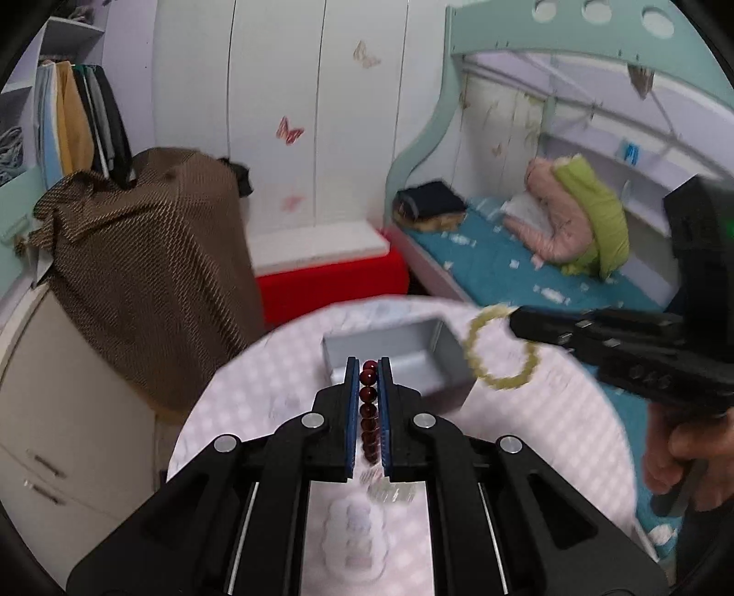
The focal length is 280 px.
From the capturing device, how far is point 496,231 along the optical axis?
1374mm

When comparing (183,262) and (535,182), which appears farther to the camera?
(535,182)

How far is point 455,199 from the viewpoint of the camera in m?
1.276

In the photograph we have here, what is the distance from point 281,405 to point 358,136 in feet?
4.113

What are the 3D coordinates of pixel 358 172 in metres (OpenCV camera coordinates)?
(-0.046, -0.603, 1.298)

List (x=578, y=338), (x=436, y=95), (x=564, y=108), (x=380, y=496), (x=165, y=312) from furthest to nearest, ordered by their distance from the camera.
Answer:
(x=564, y=108) > (x=436, y=95) > (x=165, y=312) > (x=380, y=496) > (x=578, y=338)

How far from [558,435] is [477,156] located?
5.267 ft

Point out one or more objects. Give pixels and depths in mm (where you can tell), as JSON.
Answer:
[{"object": "yellow bracelet", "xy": [500, 349]}, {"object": "red bench", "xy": [330, 280], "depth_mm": 1184}, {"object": "dark red bead bracelet", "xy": [368, 413]}, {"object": "bed", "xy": [528, 266], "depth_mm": 1115}, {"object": "open grey box", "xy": [399, 362], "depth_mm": 345}, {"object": "round table", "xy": [528, 440]}]

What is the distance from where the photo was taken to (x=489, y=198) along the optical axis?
5.180ft

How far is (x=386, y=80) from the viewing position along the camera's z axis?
1.039 meters

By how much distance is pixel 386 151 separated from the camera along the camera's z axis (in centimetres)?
127.7

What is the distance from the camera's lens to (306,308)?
4.003 ft

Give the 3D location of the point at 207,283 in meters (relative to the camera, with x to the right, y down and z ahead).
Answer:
(-0.354, -0.025, 0.549)

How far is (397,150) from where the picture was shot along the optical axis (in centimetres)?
128.8

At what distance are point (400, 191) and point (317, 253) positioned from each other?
51.4 centimetres

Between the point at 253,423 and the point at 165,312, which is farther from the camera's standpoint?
the point at 165,312

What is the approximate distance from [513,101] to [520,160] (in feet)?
1.389

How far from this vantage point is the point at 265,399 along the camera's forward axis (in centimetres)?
29.2
